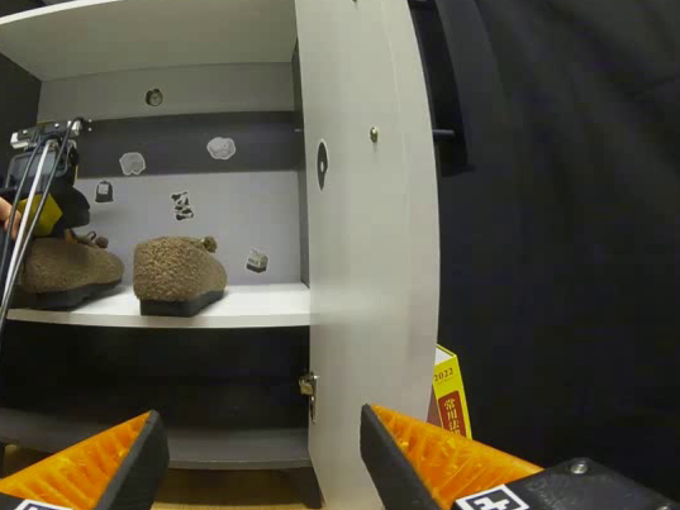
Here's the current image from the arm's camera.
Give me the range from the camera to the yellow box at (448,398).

Looks like 19.4 inches.

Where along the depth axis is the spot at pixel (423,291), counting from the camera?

Estimated at 6.9 inches.

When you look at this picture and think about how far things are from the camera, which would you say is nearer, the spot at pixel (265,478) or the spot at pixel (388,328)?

The spot at pixel (388,328) is nearer the lens.

